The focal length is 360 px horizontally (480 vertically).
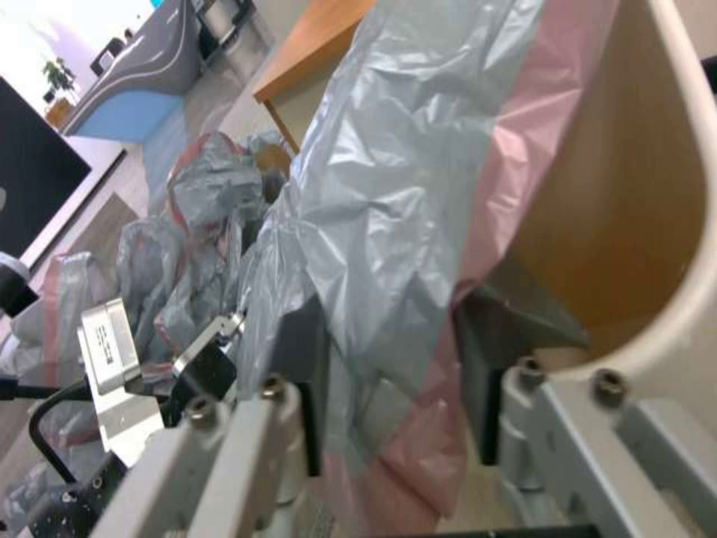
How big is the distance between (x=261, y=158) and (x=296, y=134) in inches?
24.39

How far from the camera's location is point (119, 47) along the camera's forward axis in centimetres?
462.6

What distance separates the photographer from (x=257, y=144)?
1.159 metres

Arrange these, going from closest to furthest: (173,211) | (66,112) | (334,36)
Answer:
(334,36) → (173,211) → (66,112)

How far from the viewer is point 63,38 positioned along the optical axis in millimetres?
4212

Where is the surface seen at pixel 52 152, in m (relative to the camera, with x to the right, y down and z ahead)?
(-3.531, -1.025, 4.151)

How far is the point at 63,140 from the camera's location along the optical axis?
13.918ft

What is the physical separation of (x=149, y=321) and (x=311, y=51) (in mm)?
697

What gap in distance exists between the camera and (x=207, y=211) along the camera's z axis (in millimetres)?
960

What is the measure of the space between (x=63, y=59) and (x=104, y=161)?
0.937 m

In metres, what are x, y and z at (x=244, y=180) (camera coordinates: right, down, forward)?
(-0.309, -0.184, 0.982)

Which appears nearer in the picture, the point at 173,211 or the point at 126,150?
the point at 173,211

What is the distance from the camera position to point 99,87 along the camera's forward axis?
436.6 cm

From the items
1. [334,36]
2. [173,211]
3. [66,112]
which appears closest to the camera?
[334,36]

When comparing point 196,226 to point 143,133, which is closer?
point 196,226

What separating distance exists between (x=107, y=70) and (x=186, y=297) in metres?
5.007

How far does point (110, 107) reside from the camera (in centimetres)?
449.5

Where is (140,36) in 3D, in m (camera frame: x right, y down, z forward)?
(-2.729, -2.190, 4.491)

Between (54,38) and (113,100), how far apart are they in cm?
70.8

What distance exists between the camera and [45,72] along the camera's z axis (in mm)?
4142

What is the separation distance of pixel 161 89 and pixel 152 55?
305 mm

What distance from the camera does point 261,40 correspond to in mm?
3416

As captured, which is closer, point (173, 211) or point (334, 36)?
point (334, 36)
